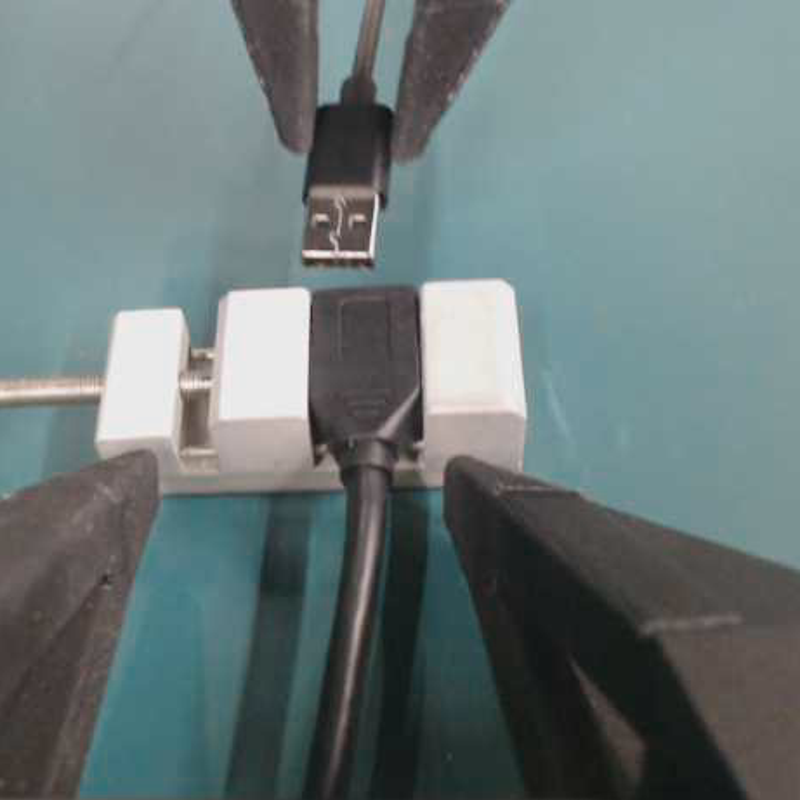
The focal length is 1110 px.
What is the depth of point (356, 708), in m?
0.135
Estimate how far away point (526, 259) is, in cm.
18.9
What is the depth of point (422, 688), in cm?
15.1
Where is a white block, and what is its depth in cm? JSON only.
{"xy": [261, 373], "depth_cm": 15.5}
